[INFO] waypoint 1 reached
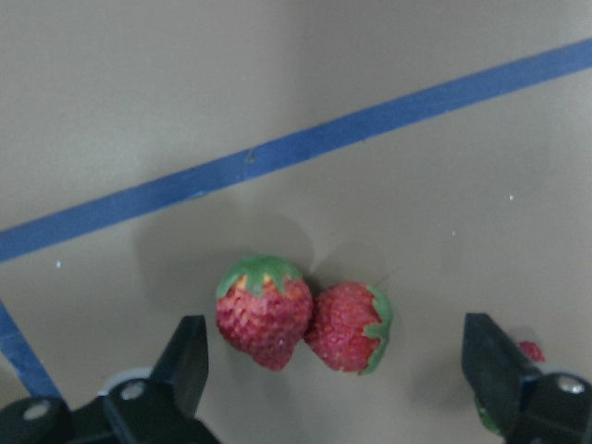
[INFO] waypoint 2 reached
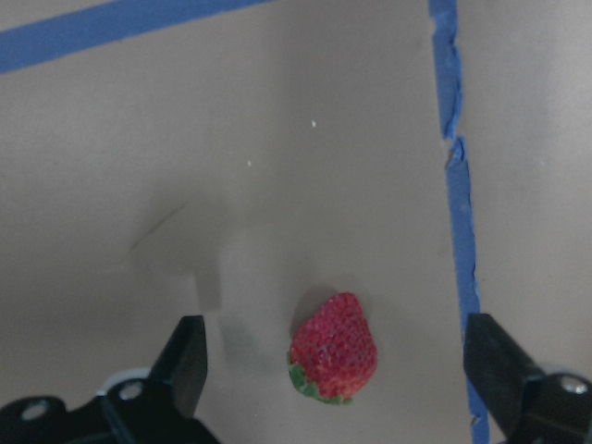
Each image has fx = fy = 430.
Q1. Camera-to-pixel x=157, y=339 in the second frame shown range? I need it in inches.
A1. 6.3in or so.

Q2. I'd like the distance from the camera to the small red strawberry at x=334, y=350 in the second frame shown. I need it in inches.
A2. The small red strawberry at x=334, y=350 in the second frame shown sits about 6.0in away.

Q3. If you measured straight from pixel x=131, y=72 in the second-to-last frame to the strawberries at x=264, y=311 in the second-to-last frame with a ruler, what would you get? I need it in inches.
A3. Somewhere around 3.2in.

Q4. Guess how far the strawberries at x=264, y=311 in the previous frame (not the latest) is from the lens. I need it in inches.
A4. Approximately 5.3in.

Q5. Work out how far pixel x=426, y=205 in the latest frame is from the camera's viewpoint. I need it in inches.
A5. 6.6in, roughly.

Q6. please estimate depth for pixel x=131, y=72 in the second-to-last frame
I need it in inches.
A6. Its depth is about 5.1in.

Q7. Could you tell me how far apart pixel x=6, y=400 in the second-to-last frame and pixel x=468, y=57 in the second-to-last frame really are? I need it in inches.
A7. About 8.0in.

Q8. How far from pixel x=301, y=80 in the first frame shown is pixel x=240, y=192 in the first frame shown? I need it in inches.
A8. Somewhere around 1.6in.

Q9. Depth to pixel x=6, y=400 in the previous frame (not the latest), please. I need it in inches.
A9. Somewhere near 6.2in.

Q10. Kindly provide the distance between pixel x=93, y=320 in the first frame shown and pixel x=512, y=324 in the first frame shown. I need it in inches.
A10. Around 6.6in.

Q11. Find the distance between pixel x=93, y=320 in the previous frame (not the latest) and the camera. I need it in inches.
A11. The depth is 6.0in.

